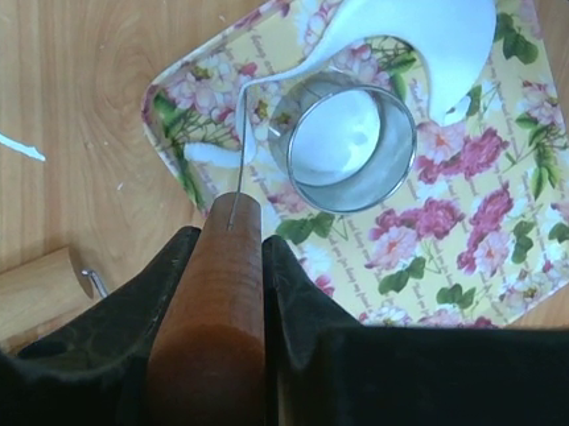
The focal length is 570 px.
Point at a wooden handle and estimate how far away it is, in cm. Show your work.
Position in the image: (203, 395)
Endpoints: (155, 342), (263, 342)
Span in the image = 263 − 155 = 108 px
Physical span ≈ 1.7 cm
Depth = focal length × physical span / span in the image = 570 × 1.7 / 108 = 9.0 cm
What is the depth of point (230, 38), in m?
0.272
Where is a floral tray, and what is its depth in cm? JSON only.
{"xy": [456, 255], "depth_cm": 38.3}
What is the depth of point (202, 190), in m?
0.301
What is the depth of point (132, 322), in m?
0.093
